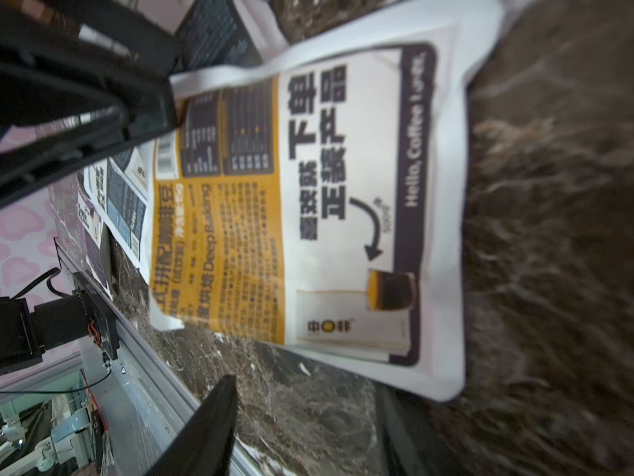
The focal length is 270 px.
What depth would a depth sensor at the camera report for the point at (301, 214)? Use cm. Close to 8.3 cm.
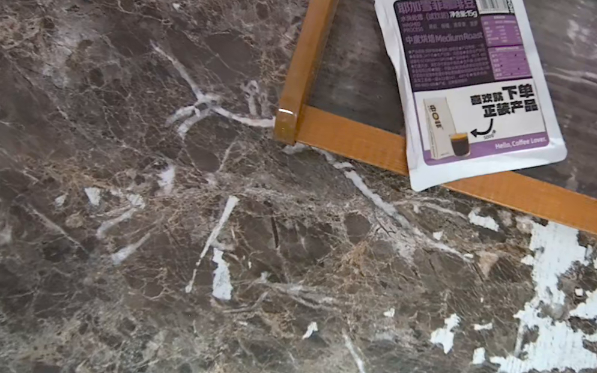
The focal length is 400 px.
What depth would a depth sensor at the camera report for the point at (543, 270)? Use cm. Close to 23.3 cm.
